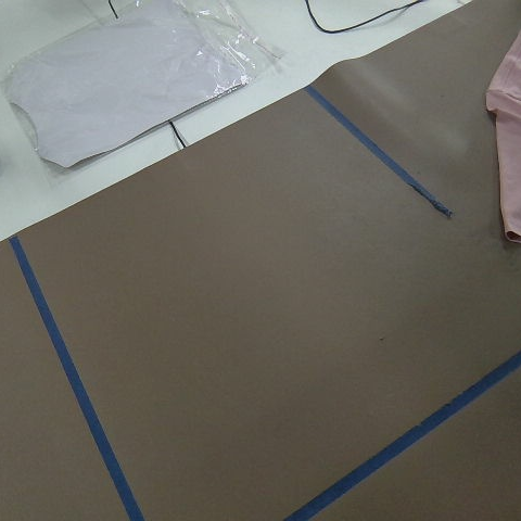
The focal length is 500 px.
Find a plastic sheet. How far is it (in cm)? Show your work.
Position in the image: (114, 80)
Edge pixels: (31, 121), (241, 19)
Size in the image = sqrt((241 - 31)**2 + (121 - 19)**2) = 233 px
Physical size ~ 40.6 cm
Distance from the camera = focal length * physical size / size in the image = 500 * 40.6 / 233 = 87.1 cm
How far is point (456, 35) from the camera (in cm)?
66.9
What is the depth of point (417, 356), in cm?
45.2
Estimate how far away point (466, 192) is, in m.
0.54
